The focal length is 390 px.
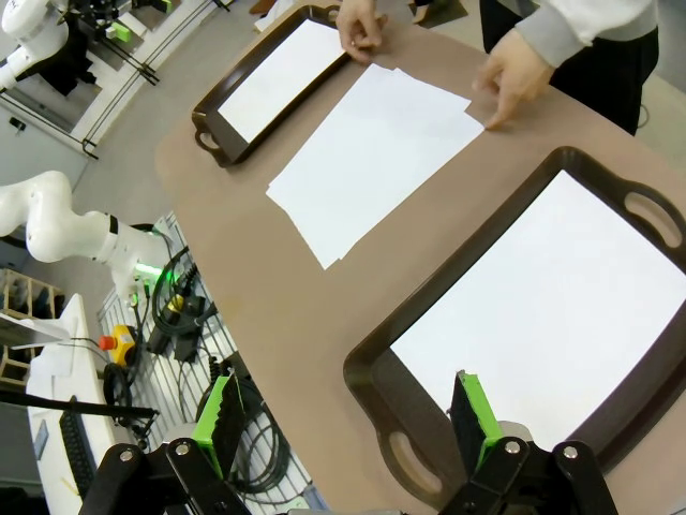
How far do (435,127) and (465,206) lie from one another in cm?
13.9

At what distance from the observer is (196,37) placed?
316.7cm

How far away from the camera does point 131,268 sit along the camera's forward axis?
33.61 inches

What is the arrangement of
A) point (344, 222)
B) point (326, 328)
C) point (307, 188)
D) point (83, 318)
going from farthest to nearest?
point (83, 318) → point (307, 188) → point (344, 222) → point (326, 328)

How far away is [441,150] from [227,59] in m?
2.808

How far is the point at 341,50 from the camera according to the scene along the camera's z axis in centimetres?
66.9

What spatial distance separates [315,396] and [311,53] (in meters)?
0.650

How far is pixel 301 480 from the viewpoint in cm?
59.4

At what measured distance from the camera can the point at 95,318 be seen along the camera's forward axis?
1.060m

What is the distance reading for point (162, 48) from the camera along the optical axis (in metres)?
3.208

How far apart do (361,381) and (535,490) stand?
0.360 meters

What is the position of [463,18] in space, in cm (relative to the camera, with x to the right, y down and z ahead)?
(64.0, -133.7, 172.9)

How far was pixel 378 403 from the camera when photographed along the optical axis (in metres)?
0.420

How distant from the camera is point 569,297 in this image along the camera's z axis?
36.2 centimetres

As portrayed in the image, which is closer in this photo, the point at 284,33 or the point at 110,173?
the point at 284,33

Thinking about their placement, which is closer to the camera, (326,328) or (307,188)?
(326,328)

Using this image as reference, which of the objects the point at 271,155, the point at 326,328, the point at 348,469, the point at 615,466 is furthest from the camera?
the point at 271,155

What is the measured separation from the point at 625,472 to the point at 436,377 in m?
0.241

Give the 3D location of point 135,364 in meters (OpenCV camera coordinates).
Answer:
(-0.532, 0.249, 0.860)

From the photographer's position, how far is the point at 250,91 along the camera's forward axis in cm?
76.2

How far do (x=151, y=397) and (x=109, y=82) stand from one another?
3767 millimetres

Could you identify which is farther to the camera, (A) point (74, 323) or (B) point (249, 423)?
(A) point (74, 323)

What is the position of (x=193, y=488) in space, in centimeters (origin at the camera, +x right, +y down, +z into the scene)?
(-3.6, 5.3, 7.7)
